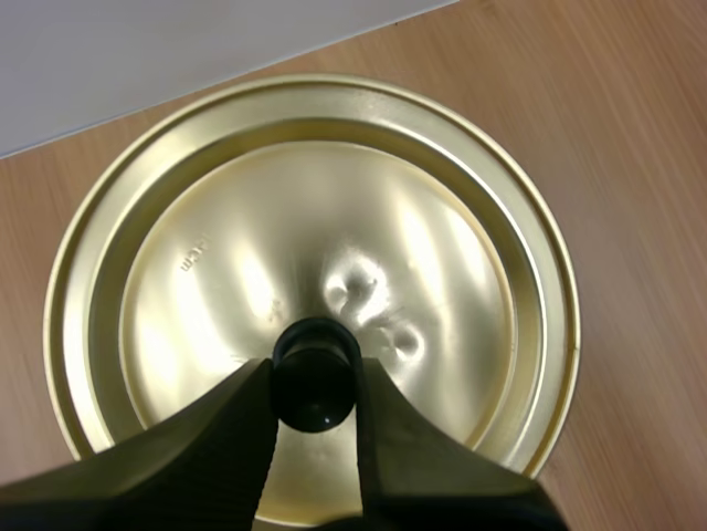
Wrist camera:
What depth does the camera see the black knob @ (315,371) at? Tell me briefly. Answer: 4.7 inches from the camera.
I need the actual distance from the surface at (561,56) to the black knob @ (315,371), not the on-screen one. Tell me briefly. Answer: Best guess: 12.2 inches.
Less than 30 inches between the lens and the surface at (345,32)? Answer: yes
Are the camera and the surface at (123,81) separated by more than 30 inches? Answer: no
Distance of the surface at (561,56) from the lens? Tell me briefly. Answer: About 12.3 inches from the camera.
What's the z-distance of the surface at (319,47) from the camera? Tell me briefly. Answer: The depth is 12.0 inches.
